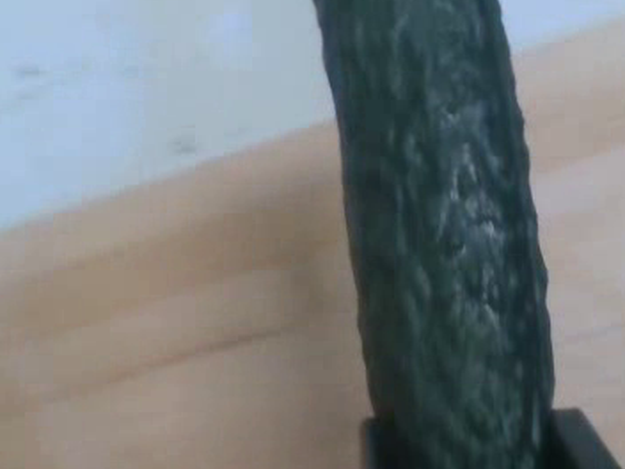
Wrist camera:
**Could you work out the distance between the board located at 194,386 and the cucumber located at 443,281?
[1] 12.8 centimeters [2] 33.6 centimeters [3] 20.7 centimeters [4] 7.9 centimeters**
[3]

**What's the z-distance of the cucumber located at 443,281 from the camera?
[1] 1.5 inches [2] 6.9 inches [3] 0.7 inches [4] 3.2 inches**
[2]

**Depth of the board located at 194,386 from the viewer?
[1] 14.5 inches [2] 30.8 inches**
[1]

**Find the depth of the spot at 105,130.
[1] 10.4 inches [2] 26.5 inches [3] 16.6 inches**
[3]

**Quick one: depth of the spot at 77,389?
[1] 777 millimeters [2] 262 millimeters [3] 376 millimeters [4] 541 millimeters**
[3]

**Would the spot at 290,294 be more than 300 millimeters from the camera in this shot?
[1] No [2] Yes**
[2]

